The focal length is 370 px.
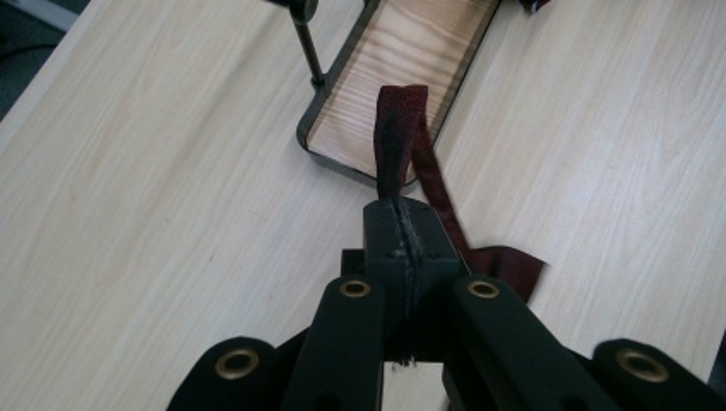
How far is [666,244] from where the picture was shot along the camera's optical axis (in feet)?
0.848

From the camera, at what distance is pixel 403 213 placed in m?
0.115

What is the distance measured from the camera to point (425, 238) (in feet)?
0.300

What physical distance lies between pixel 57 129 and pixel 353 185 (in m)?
0.278

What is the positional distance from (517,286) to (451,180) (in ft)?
0.296

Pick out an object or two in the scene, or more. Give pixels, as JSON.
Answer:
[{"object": "dark red band", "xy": [401, 129]}]

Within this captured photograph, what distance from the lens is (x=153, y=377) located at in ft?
0.903

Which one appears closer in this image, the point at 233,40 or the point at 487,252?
the point at 487,252

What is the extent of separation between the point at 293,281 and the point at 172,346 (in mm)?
104

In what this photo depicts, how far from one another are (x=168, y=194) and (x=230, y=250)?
0.245 feet

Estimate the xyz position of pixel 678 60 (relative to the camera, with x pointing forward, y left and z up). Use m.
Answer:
(0.287, -0.245, 0.113)

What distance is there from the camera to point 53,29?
3.999ft

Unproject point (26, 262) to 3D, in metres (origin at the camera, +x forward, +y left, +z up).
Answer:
(0.308, 0.281, -0.048)

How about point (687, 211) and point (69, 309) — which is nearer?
point (687, 211)

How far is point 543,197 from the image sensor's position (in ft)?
0.902

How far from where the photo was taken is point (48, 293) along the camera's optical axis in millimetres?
299

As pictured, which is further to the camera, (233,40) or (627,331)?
(233,40)

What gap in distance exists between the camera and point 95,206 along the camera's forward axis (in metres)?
0.312
